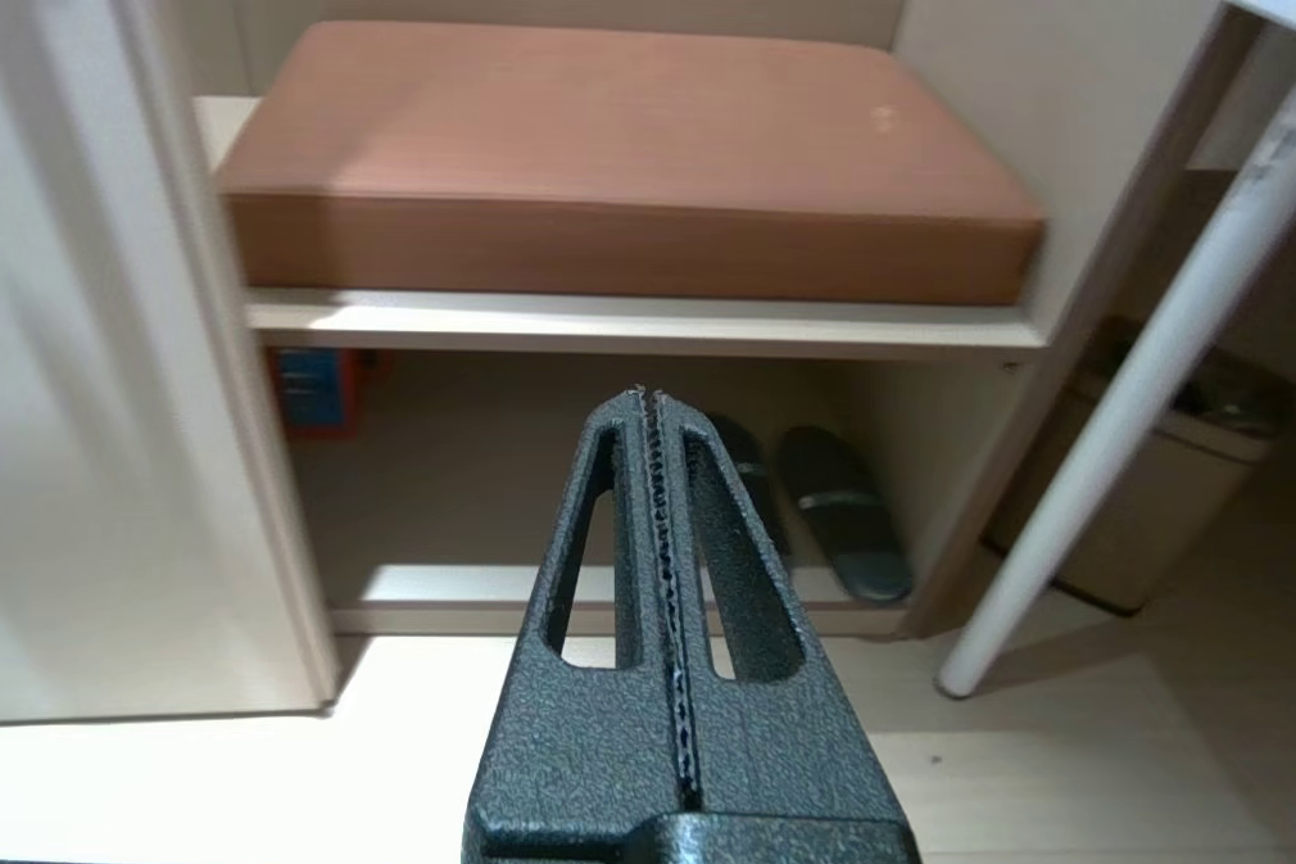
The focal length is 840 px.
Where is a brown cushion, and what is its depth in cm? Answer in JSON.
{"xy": [513, 158], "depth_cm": 70.4}
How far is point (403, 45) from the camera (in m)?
0.90
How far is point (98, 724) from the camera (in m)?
0.87
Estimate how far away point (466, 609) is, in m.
0.95
